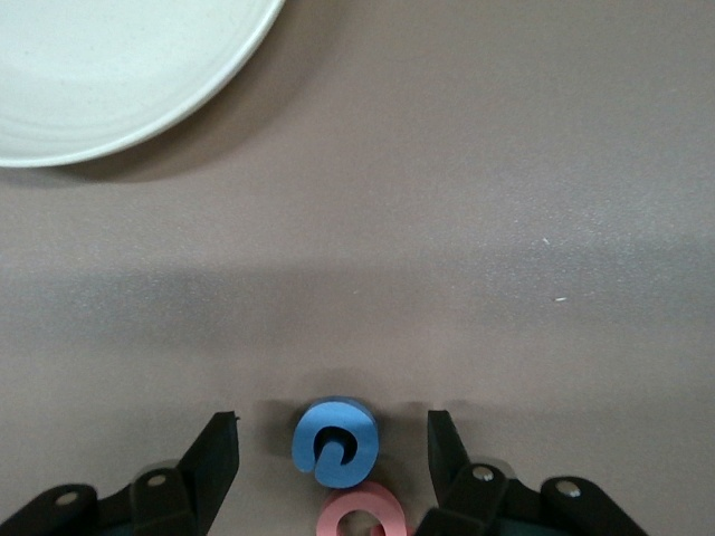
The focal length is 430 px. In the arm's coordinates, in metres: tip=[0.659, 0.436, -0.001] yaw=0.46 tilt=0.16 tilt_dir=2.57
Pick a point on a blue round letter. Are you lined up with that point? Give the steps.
Blue round letter: pixel (334, 441)
Where the gripper would land: (331, 427)
Gap right in the picture: about 0.002 m
Gap up in the picture: about -0.004 m
Picture right, in the arm's axes = (cos(yaw), sin(yaw)) = (cos(0.46), sin(0.46)) = (0.896, 0.444)
Picture up, in the arm's axes = (-sin(yaw), cos(yaw)) = (-0.444, 0.896)
Move = gap right * picture right + gap up * picture up = 0.002 * (0.896, 0.444) + (-0.004) * (-0.444, 0.896) = (0.004, -0.003) m
New position = tip + move = (0.659, 0.436) + (0.004, -0.003) = (0.663, 0.433) m
Length of the move = sqrt(0.004^2 + (-0.003)^2) = 0.005 m
Lined up (within 0.02 m)? 0.005 < 0.02, so yes
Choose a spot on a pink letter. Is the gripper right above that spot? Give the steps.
Pink letter: pixel (362, 514)
Where the gripper would land: (331, 427)
Gap right in the picture: about 0.011 m
Gap up in the picture: about -0.034 m
Picture right, in the arm's axes = (cos(yaw), sin(yaw)) = (cos(0.46), sin(0.46)) = (0.896, 0.444)
Picture up, in the arm's axes = (-sin(yaw), cos(yaw)) = (-0.444, 0.896)
Move = gap right * picture right + gap up * picture up = 0.011 * (0.896, 0.444) + (-0.034) * (-0.444, 0.896) = (0.025, -0.026) m
New position = tip + move = (0.659, 0.436) + (0.025, -0.026) = (0.684, 0.410) m
Length of the move = sqrt(0.025^2 + (-0.026)^2) = 0.036 m
Lined up (within 0.02 m)? 0.036 >= 0.02, so no
